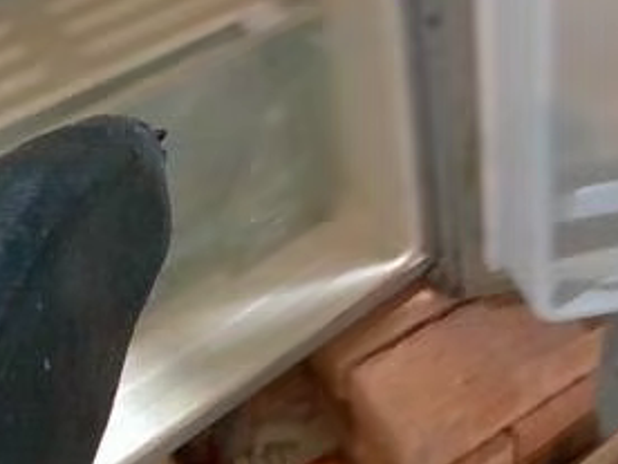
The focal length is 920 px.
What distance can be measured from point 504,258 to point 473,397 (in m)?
0.133

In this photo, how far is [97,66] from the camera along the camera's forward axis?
2.050ft

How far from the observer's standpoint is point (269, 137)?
0.748 metres

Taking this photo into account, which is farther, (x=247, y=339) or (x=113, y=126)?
(x=247, y=339)

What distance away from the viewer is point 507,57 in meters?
0.548

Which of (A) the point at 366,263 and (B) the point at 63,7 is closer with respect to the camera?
(B) the point at 63,7

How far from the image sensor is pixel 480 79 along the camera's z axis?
1.975 ft

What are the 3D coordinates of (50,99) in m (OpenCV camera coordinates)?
(-0.170, -0.088, 0.608)

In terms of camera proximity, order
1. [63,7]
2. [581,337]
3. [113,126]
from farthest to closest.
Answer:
[581,337]
[63,7]
[113,126]

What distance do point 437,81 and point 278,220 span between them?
8.96 inches

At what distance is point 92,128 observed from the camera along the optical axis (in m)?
0.090

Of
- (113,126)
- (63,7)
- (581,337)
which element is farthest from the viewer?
(581,337)

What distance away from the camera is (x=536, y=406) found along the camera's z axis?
80.0 cm

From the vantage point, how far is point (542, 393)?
797 millimetres

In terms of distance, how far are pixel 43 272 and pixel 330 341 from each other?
0.746m

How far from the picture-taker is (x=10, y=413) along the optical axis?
69mm

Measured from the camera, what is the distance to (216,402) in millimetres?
734

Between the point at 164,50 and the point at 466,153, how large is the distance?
0.232 meters

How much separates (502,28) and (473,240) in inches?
9.51

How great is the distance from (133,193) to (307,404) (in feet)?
2.980

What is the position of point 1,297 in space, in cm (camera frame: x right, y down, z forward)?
(-2.2, 0.4, 6.7)

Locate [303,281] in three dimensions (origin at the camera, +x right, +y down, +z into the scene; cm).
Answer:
(-0.5, 4.1, 79.6)
